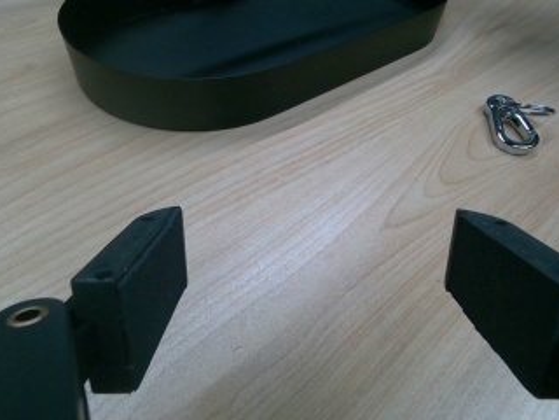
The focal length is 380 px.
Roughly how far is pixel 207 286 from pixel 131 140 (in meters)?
0.095

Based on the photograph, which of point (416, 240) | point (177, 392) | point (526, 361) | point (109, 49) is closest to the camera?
point (526, 361)

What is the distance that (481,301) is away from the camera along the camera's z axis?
0.278 ft

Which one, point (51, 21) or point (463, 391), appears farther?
point (51, 21)

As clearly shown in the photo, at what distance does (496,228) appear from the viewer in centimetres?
8.5

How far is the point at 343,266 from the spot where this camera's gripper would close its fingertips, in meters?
0.046

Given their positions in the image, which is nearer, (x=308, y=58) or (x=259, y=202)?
(x=259, y=202)

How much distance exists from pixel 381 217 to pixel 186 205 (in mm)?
88

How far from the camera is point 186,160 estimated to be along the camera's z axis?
188 mm

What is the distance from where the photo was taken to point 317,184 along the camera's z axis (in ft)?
0.602

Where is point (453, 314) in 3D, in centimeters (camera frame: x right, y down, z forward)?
(6.6, 4.0, 14.3)

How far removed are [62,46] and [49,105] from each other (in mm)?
68

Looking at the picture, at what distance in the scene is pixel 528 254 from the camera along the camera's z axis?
0.074 m

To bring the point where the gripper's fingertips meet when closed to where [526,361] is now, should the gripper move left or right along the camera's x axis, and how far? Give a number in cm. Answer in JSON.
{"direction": "right", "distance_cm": 3.7}

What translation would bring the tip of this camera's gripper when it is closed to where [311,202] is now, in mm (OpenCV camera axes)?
(5, -11, 63)

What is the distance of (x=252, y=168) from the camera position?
188 millimetres

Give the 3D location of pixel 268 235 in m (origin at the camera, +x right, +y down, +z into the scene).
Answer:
(-0.005, 0.011, 0.162)

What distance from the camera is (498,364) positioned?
0.132 meters

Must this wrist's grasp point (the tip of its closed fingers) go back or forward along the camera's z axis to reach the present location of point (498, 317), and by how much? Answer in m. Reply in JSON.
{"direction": "back", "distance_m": 0.034}

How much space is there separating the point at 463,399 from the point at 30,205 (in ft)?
0.604

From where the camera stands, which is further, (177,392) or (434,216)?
(434,216)

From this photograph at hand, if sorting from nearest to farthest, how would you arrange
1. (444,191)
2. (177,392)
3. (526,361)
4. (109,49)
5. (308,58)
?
(526,361) < (177,392) < (444,191) < (308,58) < (109,49)

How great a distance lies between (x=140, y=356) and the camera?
2.82 inches

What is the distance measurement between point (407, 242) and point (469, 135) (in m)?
0.095

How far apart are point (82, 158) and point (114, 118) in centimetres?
3.3

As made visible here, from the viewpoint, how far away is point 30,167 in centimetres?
17.7

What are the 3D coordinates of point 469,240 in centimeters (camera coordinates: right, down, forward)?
(4.5, 0.7, 8.9)
